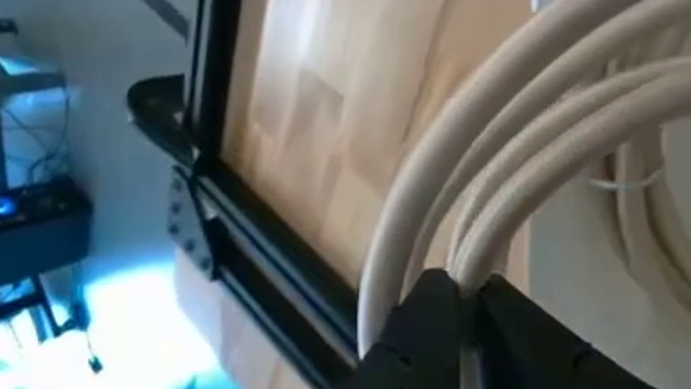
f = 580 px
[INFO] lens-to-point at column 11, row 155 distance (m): 3.46
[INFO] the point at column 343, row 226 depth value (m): 0.35
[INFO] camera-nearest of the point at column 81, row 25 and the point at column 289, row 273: point at column 289, row 273
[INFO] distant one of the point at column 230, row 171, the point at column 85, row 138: point at column 85, row 138
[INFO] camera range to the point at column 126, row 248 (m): 3.06
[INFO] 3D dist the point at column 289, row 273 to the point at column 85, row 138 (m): 2.95
